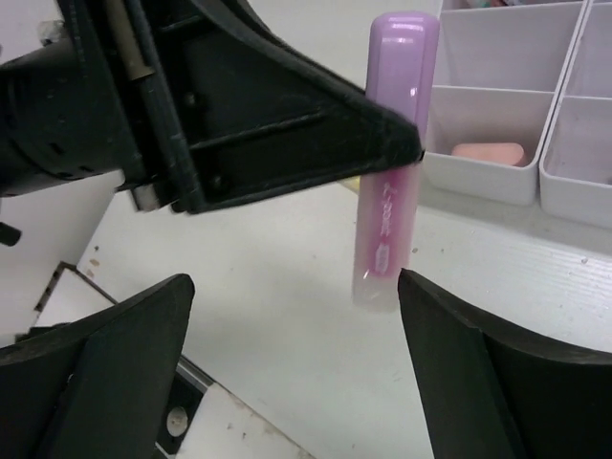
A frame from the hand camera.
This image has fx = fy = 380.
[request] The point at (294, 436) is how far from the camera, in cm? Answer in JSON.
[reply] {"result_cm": 34.6}
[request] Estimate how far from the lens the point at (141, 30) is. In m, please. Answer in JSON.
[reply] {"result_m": 0.121}
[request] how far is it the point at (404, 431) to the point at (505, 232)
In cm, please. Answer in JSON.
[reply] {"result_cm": 18.4}
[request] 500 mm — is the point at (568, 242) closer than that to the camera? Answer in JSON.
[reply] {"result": true}
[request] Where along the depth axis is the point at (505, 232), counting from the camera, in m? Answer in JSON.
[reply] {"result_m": 0.316}
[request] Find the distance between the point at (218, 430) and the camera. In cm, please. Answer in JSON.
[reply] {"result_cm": 38.6}
